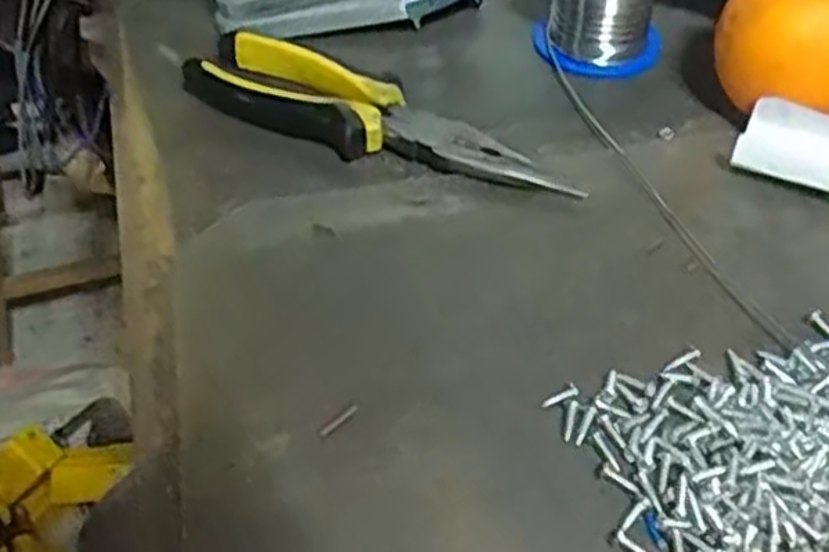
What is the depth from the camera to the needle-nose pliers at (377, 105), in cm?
41.2
